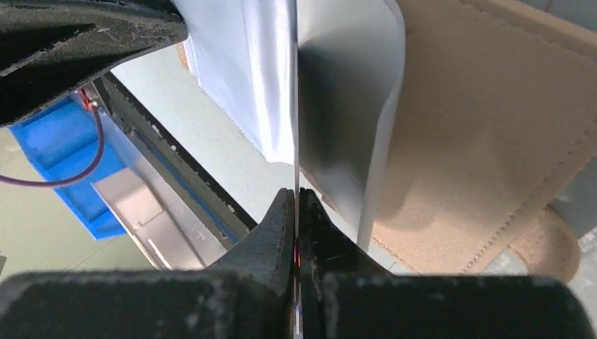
How far apart are the spot at pixel 167,168 and the spot at pixel 242,252 in real space, point to point? I need it in millimetres. Roughly is fine. Say it as you would aloud. Answer: Three hundred forty millimetres.
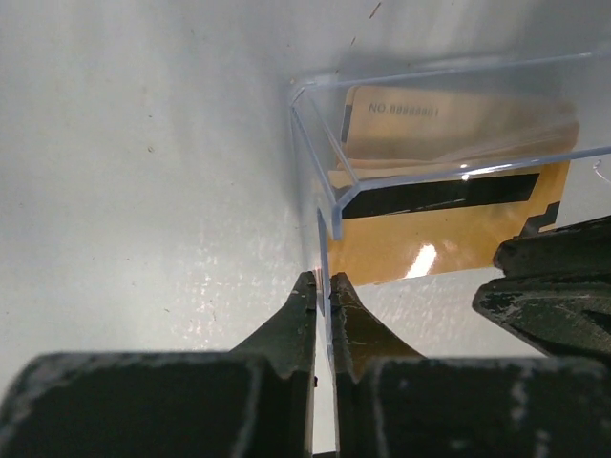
How far apart are the spot at pixel 199,87 and the spot at pixel 318,208 in real space, point to point? I need it in millimetres. Roughly is fine. Say it as you would aloud. Answer: Fifty-nine millimetres.
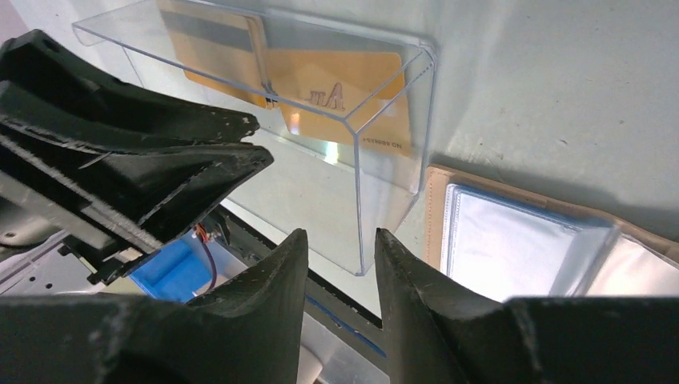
How far apart are the spot at pixel 321,181 and the spot at pixel 397,91 in real space, point to point? I need it in millimetres. Roughly is fine. Say it as you would aloud. Answer: One hundred nine millimetres.
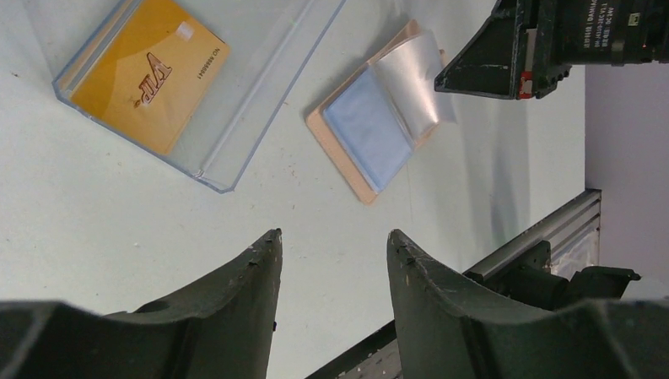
How far apart are the spot at pixel 493,51 and the spot at pixel 186,46 in real space, point to point? I need it in millimetres. Roughly is fine. Say it as you would aloud. Answer: Two hundred twenty-six millimetres.
